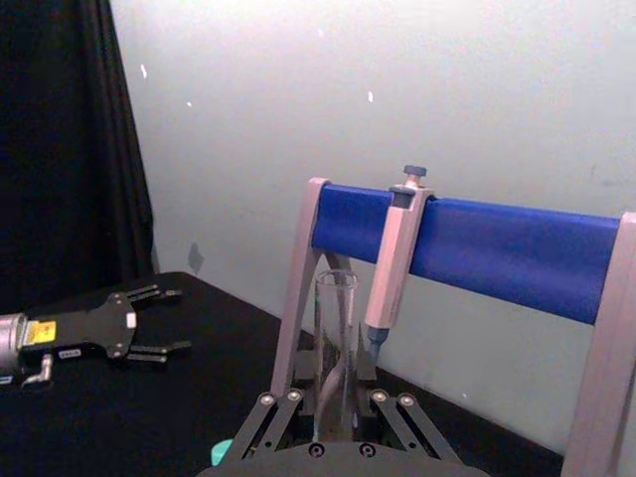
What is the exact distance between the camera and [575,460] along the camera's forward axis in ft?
0.79

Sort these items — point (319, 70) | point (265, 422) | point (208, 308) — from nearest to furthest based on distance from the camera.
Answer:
point (265, 422) < point (319, 70) < point (208, 308)

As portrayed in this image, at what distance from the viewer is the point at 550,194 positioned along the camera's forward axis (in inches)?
14.14

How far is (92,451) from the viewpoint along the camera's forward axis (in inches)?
15.78

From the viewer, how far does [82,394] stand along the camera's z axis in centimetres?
48.7

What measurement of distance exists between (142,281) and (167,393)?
1.425 ft

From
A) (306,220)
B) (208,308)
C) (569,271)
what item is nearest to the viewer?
(569,271)

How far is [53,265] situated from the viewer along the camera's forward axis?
0.90 m

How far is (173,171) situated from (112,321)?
1.695ft

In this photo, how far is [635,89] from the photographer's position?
0.993ft

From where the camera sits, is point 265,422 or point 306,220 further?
point 306,220

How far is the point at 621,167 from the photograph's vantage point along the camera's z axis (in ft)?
1.04

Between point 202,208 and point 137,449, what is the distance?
0.49 meters

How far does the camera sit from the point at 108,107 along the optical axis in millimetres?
886

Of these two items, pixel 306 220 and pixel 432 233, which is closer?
pixel 432 233

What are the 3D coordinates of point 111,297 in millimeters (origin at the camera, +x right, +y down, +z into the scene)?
(-220, 64, 420)

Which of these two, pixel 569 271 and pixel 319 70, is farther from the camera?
pixel 319 70

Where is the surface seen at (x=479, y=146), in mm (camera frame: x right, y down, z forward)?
(166, -94, 395)

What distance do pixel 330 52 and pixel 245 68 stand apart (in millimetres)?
178

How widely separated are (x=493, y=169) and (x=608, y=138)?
0.10 meters

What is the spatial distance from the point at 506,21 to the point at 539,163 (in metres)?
0.13

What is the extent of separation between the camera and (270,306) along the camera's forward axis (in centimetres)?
70.7

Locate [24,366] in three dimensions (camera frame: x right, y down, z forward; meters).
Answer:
(-0.271, 0.118, 0.360)
